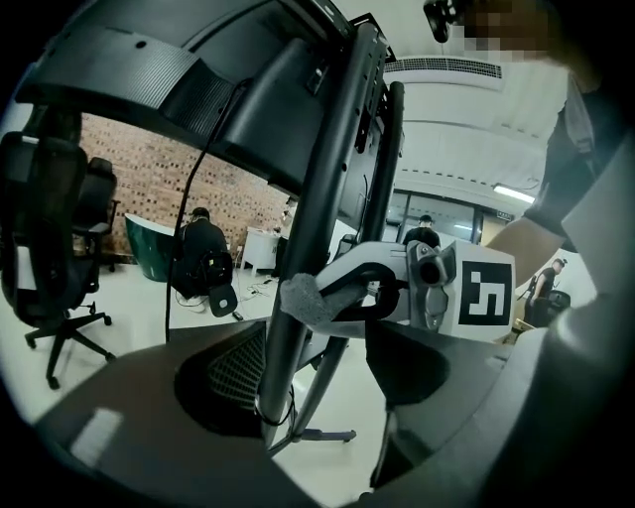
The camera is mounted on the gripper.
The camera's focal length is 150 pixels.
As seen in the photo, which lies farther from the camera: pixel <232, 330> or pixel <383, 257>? pixel <383, 257>
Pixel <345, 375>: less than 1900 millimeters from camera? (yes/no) yes
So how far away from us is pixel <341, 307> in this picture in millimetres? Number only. 121
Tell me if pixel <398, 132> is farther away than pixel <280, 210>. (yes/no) no
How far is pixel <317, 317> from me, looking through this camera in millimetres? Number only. 115
